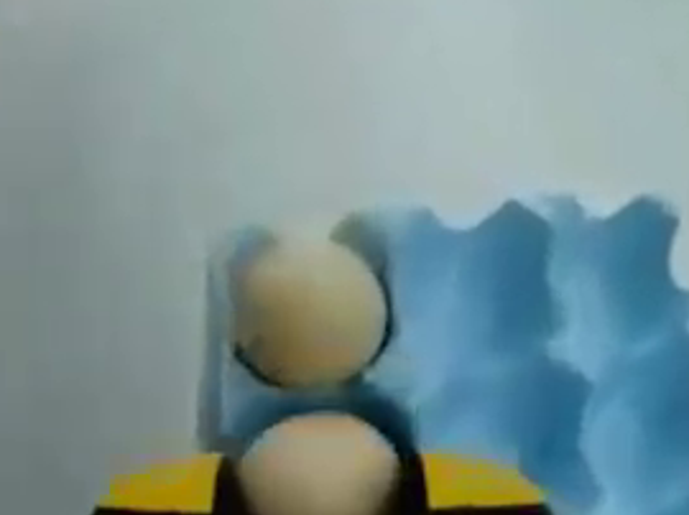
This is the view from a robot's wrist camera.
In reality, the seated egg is 40mm wide.
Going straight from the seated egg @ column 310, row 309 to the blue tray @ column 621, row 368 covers 92mm.
